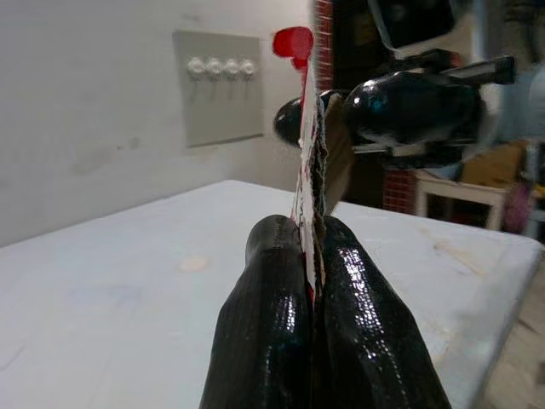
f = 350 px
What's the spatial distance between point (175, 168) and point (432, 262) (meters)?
About 0.684 m.
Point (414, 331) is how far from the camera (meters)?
About 0.061 m.
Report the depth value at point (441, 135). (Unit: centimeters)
About 17.8 cm.
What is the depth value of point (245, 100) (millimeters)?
About 1043 mm.
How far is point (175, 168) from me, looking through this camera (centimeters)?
About 92.5 cm.
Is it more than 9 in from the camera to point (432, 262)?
Yes.
